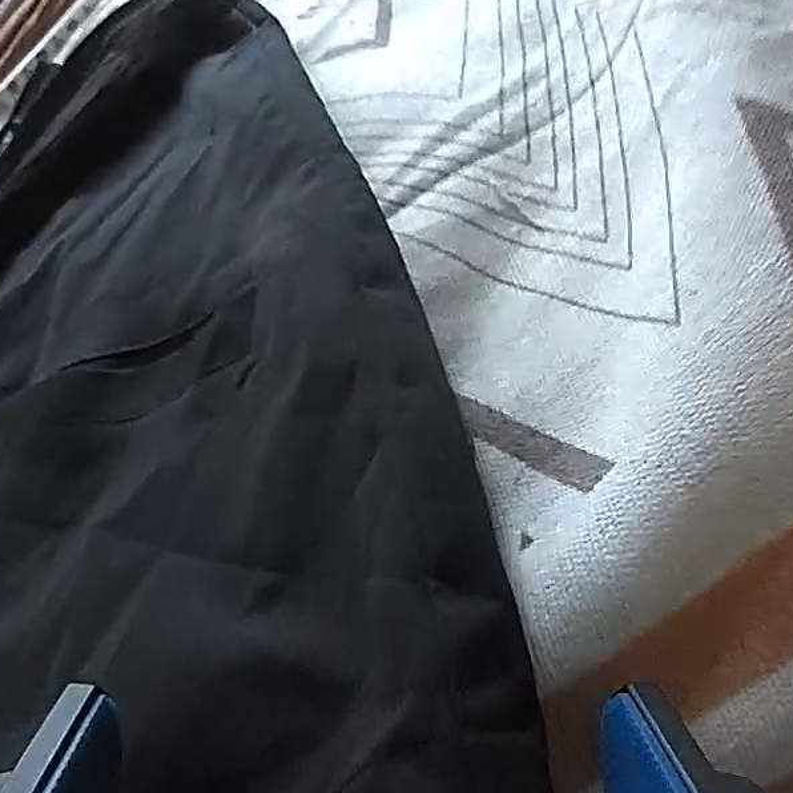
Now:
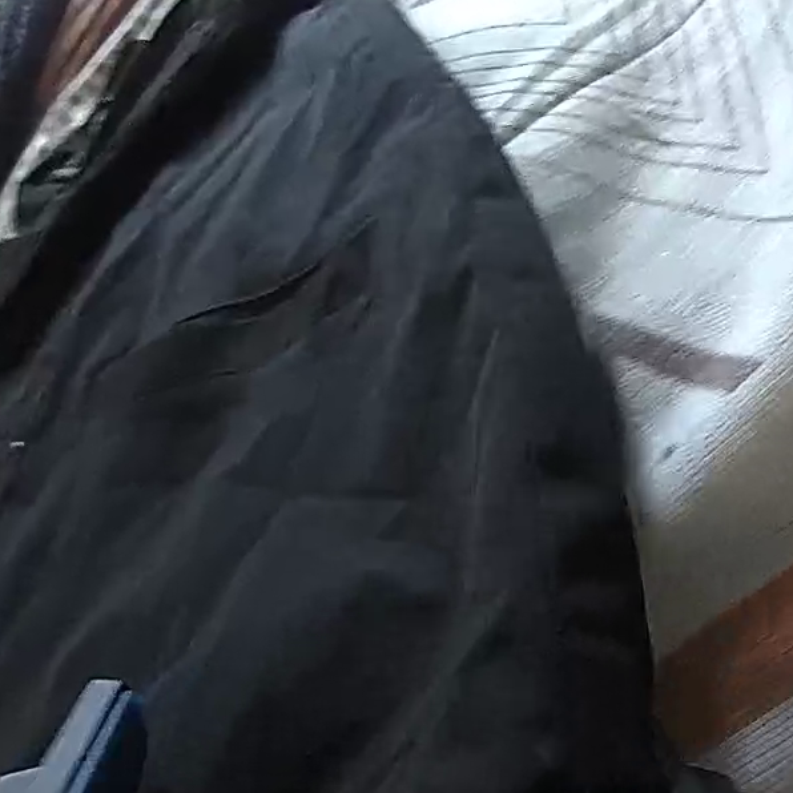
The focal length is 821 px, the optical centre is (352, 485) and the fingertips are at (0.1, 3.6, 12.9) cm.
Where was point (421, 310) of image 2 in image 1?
[296, 381]
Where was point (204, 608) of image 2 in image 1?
[85, 653]
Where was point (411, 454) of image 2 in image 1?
[282, 522]
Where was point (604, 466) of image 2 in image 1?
[482, 553]
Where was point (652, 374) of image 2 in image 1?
[506, 456]
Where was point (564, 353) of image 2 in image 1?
[449, 445]
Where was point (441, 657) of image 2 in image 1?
[328, 721]
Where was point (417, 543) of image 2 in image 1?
[285, 610]
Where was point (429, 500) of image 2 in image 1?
[297, 569]
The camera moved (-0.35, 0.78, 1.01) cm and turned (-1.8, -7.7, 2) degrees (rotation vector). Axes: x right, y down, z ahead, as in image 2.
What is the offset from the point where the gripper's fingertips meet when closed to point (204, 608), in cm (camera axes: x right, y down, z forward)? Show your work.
In image 1: (85, 653)
Lens distortion: too large to triangulate
Depth by eye ~ 18.0 cm
Right of the camera = (x - centre x) * depth / focal length = (204 - 352) * 18.0 / 821 = -3.2 cm
Down from the camera = (y - centre y) * depth / focal length = (608 - 485) * 18.0 / 821 = 2.7 cm
Offset = (right, down, depth) - fingertips = (-3.2, 2.7, 18.0) - (0.1, 3.6, 12.9) = (-3.3, -0.9, 5.1) cm
Between the fingers? no
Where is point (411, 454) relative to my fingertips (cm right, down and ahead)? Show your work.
In image 1: (282, 522)
Lens distortion: small
Corrected for the turn = (282, 522) rotated by (1.8, 7.7, -2) degrees = (393, 497)
Disparity in y = 497 - 454 = 43 px
Pixels from centre = 497 - 485 = 12 px
Depth = (focal length * move down - pixels from centre * move ahead) / disparity = (821 * 0.78 - 12 * 1.01) / 43 = (640.38 - 12.12) / 43 = 628.26 / 43 = 14.6 cm
Right of the camera = (x - centre x) * depth / focal length = (411 - 352) * 14.6 / 821 = 1.0 cm
Down from the camera = (y - centre y) * depth / focal length = (454 - 485) * 14.6 / 821 = -0.6 cm
Offset = (right, down, depth) - fingertips = (1.0, -0.6, 14.6) - (0.1, 3.6, 12.9) = (0.9, -4.2, 1.7) cm
Between the fingers? no
